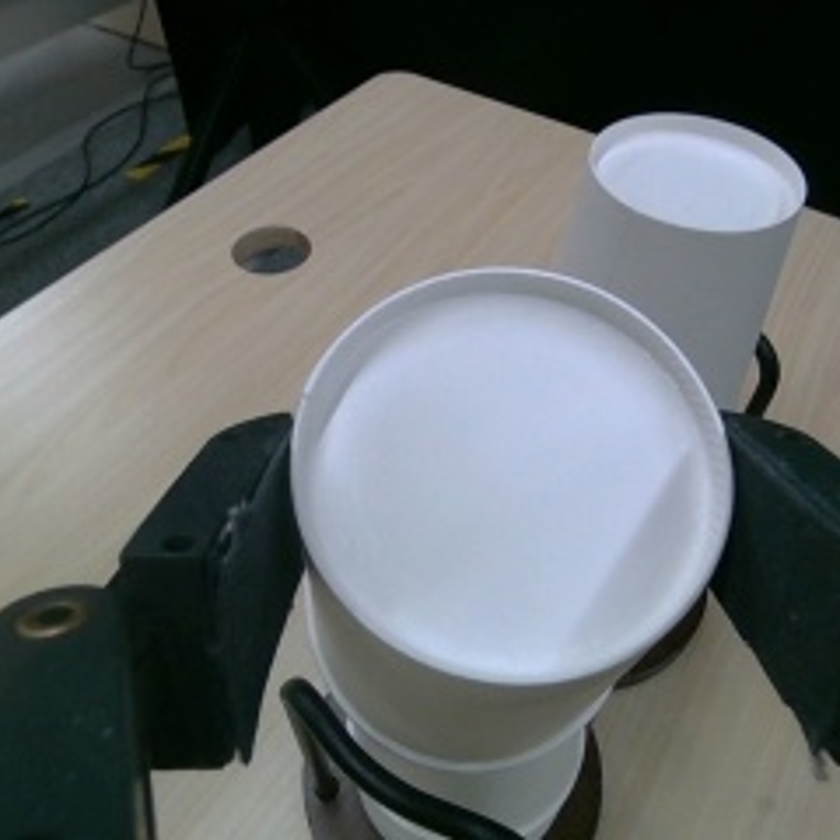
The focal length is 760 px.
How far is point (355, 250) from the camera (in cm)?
47.9
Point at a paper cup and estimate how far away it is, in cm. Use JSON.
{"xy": [691, 201], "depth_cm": 17.9}
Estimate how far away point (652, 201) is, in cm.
17.8
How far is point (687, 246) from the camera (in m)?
0.175
